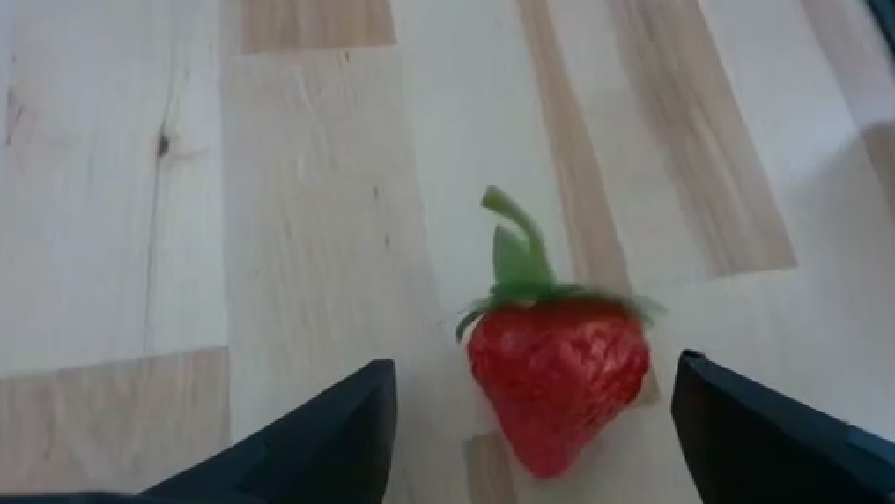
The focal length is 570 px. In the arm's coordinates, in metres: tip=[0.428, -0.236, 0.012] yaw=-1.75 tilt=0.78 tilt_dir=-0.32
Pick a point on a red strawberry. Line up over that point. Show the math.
Red strawberry: at (559, 374)
Where the gripper would land: (530, 382)
Offset right in the picture ~ 0.002 m
Offset up in the picture ~ -0.002 m
Picture right, in the arm's axes = (cos(yaw), sin(yaw)) = (cos(-1.75), sin(-1.75)) = (-0.178, -0.984)
Picture up, in the arm's axes = (-sin(yaw), cos(yaw)) = (0.984, -0.178)
Move = offset right * picture right + offset up * picture up = 0.002 * (-0.178, -0.984) + (-0.002) * (0.984, -0.178) = (-0.002, -0.002) m
New position = tip + move = (0.428, -0.236) + (-0.002, -0.002) = (0.426, -0.238) m
Length of the move = sqrt((-0.002)**2 + (-0.002)**2) = 0.003 m
Lined up before moving (within 0.02 m)? 0.003 < 0.02, so yes
